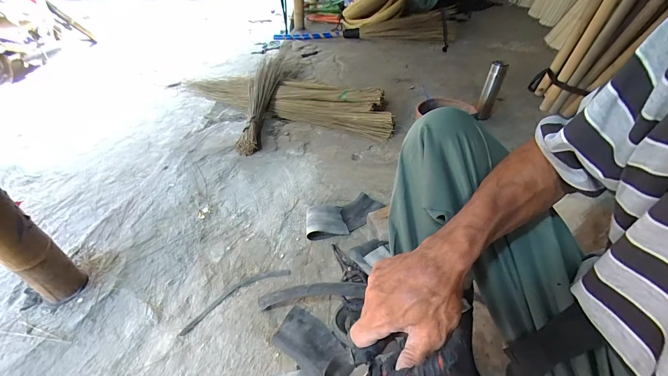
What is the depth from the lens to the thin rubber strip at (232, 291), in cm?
69.8
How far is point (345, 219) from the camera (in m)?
0.812
